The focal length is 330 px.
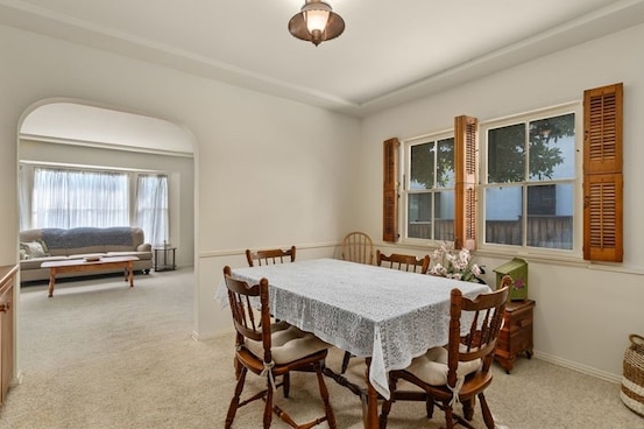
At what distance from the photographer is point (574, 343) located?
277cm

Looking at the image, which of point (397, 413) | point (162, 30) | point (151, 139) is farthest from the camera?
point (151, 139)

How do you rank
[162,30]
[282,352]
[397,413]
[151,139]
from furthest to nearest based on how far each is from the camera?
[151,139] → [162,30] → [397,413] → [282,352]

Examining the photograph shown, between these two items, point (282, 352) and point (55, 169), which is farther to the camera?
point (55, 169)

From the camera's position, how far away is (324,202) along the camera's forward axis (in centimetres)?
445

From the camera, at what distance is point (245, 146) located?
366 centimetres

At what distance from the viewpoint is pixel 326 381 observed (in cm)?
258

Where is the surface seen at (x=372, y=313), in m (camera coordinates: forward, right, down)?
(1.59, 0.24, 0.47)

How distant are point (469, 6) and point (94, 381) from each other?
12.7 feet

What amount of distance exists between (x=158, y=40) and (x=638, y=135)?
380cm

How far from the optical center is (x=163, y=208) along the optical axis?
7662mm

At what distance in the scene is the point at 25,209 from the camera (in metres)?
6.12

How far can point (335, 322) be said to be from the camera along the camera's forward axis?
5.56 ft

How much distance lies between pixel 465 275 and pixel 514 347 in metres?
0.67

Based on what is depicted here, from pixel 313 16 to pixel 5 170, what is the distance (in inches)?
98.4

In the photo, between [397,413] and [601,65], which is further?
[601,65]

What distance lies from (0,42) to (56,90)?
0.43 m

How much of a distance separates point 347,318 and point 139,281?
5.77m

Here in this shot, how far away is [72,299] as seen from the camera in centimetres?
486

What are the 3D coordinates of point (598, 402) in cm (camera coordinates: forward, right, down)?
(230, 185, 126)

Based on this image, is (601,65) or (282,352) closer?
(282,352)

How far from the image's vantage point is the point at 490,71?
321 centimetres

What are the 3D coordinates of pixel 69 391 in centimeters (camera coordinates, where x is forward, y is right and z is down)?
(237, -182, 127)
